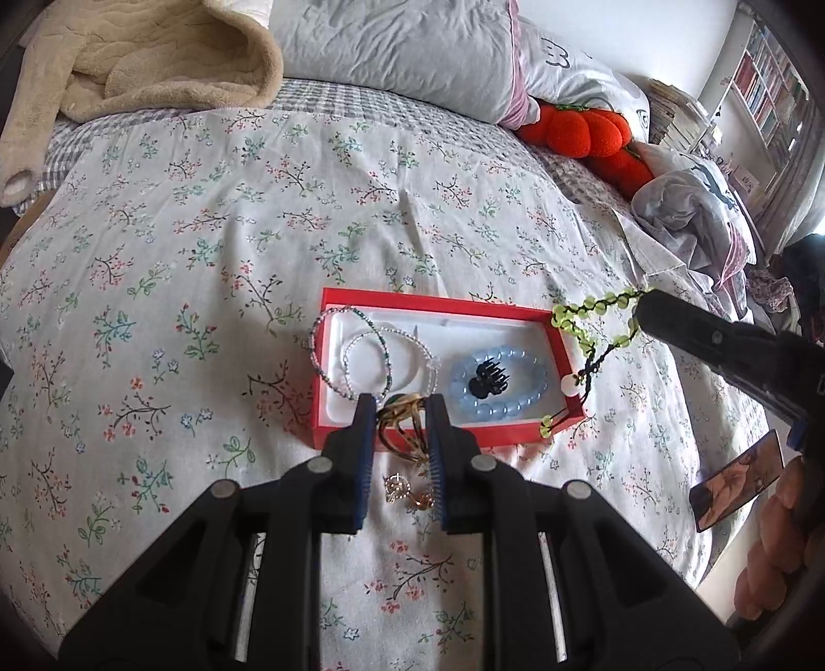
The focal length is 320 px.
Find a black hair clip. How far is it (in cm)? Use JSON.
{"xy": [491, 381], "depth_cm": 19.4}
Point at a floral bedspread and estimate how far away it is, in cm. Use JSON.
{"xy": [159, 301], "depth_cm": 20.4}
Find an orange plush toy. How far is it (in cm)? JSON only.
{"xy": [597, 136], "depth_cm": 58.3}
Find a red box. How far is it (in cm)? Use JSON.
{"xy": [494, 434], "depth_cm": 18.5}
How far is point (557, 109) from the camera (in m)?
0.626
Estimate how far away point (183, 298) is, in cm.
21.3
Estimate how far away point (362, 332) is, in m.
0.210
